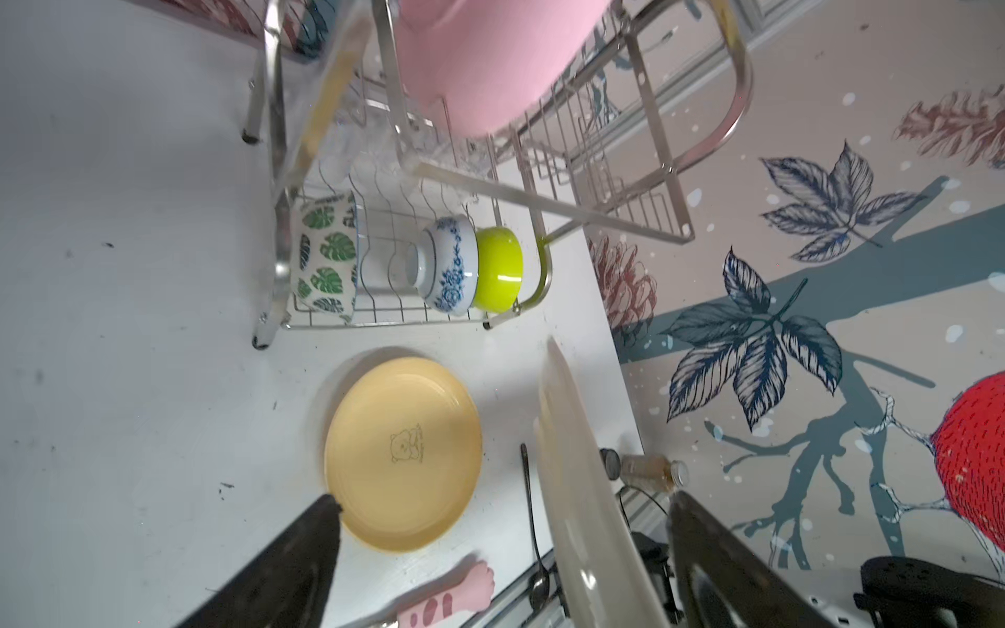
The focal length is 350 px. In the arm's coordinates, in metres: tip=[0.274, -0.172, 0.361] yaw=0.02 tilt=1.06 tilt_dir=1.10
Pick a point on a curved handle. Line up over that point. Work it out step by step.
Curved handle: pixel (469, 596)
Going straight down, the gripper lands at: (259, 486)
Offset right in the picture ≈ 0.235 m
Offset up in the picture ≈ -0.115 m
Picture right, in the arm's axes = (cos(yaw), sin(yaw)) = (cos(0.02), sin(0.02)) = (1.000, 0.020)
Picture up, in the arm's axes = (-sin(yaw), cos(yaw)) = (-0.020, 1.000)
Move = offset right × picture right + offset up × picture up = 0.235 × (1.000, 0.020) + (-0.115) × (-0.020, 1.000) = (0.237, -0.110) m
Target = tip + move = (0.274, -0.172) + (0.237, -0.110) = (0.511, -0.282) m
Distance to move = √(0.237² + (-0.110)²) = 0.261 m
Lined up already (within 0.02 m)? 0.261 ≥ 0.02, so no
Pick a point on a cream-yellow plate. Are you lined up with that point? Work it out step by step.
Cream-yellow plate: pixel (403, 448)
Going straight down, the gripper lands at: (259, 486)
Offset right in the picture ≈ 0.139 m
Offset up in the picture ≈ 0.035 m
Picture right, in the arm's axes = (cos(yaw), sin(yaw)) = (cos(0.02), sin(0.02)) = (1.000, 0.020)
Picture up, in the arm's axes = (-sin(yaw), cos(yaw)) = (-0.020, 1.000)
Move = offset right × picture right + offset up × picture up = 0.139 × (1.000, 0.020) + 0.035 × (-0.020, 1.000) = (0.138, 0.038) m
Target = tip + move = (0.274, -0.172) + (0.138, 0.038) = (0.412, -0.134) m
Distance to move = √(0.138² + 0.038²) = 0.143 m
Lined up (within 0.02 m)? 0.143 ≥ 0.02, so no
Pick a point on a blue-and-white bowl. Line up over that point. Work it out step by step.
Blue-and-white bowl: pixel (441, 265)
Going straight down, the gripper lands at: (259, 486)
Offset right in the picture ≈ 0.099 m
Offset up in the picture ≈ 0.201 m
Picture right, in the arm's axes = (cos(yaw), sin(yaw)) = (cos(0.02), sin(0.02)) = (1.000, 0.020)
Picture up, in the arm's axes = (-sin(yaw), cos(yaw)) = (-0.020, 1.000)
Move = offset right × picture right + offset up × picture up = 0.099 × (1.000, 0.020) + 0.201 × (-0.020, 1.000) = (0.095, 0.203) m
Target = tip + move = (0.274, -0.172) + (0.095, 0.203) = (0.369, 0.031) m
Distance to move = √(0.095² + 0.203²) = 0.224 m
Lined up already (within 0.02 m)? 0.224 ≥ 0.02, so no
